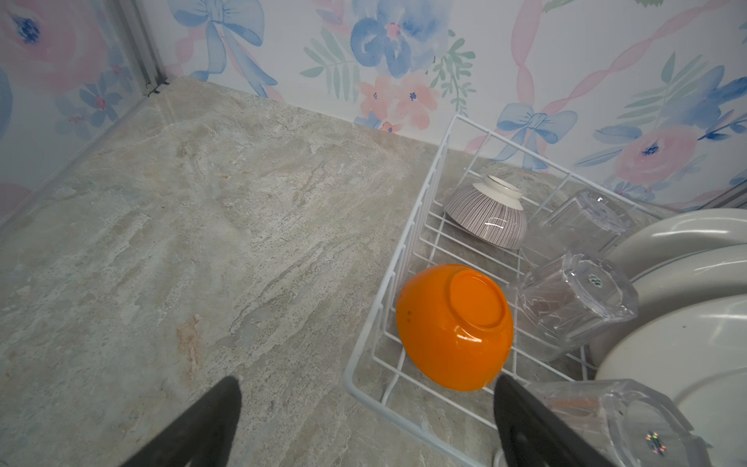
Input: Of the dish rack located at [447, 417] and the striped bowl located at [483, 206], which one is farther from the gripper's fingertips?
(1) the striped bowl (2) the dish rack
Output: 1
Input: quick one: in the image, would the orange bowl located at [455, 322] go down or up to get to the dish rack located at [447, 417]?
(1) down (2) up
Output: 1
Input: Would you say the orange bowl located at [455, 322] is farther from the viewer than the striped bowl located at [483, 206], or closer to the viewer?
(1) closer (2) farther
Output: 1
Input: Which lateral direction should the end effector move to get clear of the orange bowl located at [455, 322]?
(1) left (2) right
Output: 1
